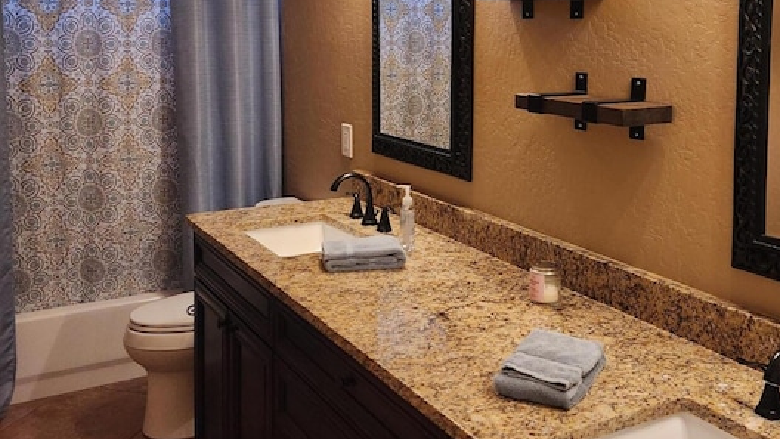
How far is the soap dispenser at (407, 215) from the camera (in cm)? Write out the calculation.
Edge pixels: (407, 185), (406, 252)
Actual size ≈ 18.5 cm
Size in the image = √((407 - 406)² + (252 - 185)²) = 67 px
Focal length ≈ 840 px
Depth = focal length × actual size / size in the image = 840 × 18.5 / 67 = 231.9 cm
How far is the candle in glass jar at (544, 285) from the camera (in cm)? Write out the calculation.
Edge pixels: (544, 265), (544, 305)
Actual size ≈ 8.8 cm
Size in the image = 305 - 265 = 40 px
Depth = focal length × actual size / size in the image = 840 × 8.8 / 40 = 184.8 cm
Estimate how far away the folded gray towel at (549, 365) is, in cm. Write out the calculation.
Edge pixels: (503, 361), (595, 380)
Actual size ≈ 15.7 cm
Size in the image = √((595 - 503)² + (380 - 361)²) = 94 px
Depth = focal length × actual size / size in the image = 840 × 15.7 / 94 = 140.3 cm
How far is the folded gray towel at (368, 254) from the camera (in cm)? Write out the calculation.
Edge pixels: (320, 255), (405, 251)
Actual size ≈ 21.6 cm
Size in the image = √((405 - 320)² + (255 - 251)²) = 85 px
Depth = focal length × actual size / size in the image = 840 × 21.6 / 85 = 213.5 cm
